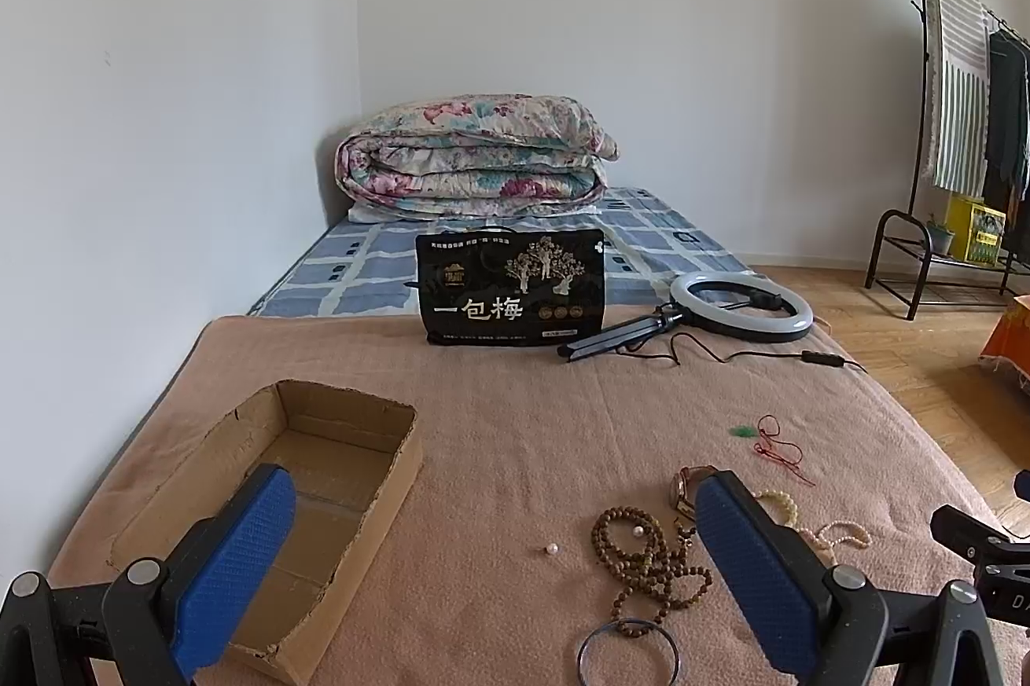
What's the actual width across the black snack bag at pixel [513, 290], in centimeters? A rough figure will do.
15 cm
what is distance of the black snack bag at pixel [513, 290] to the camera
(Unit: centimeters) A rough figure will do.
61 cm
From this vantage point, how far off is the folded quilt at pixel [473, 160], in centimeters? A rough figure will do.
122 cm
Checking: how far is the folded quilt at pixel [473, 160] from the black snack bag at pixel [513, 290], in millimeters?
725 mm
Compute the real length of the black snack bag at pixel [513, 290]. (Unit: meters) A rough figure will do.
0.24 m
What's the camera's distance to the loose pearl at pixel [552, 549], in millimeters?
349 mm
